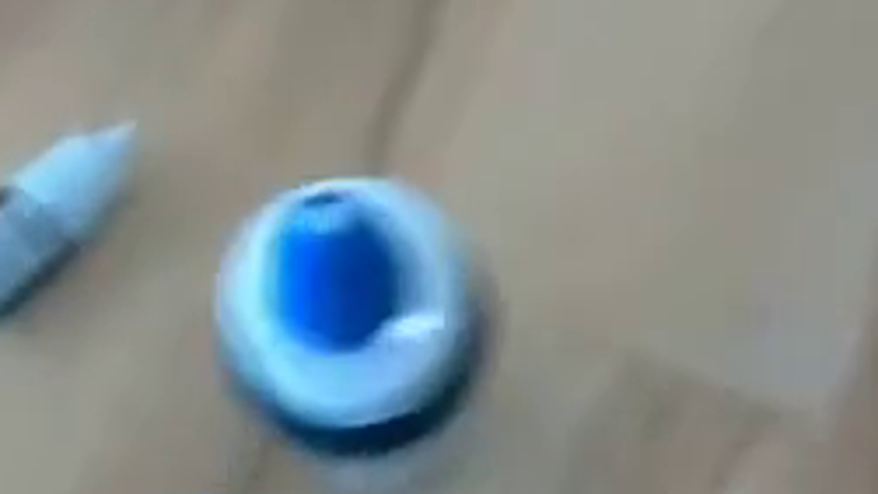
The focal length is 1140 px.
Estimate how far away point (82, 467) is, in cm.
22.3
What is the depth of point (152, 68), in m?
0.237
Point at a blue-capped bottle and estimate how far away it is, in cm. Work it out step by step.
Location: (351, 292)
Opposite edges: (240, 236), (466, 394)
Size in the image = √((466 - 240)² + (394 - 236)²) = 276 px
True size ≈ 3.3 cm
Distance from the camera = focal length · true size / size in the image = 1140 · 3.3 / 276 = 13.6 cm
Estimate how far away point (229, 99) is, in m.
0.235
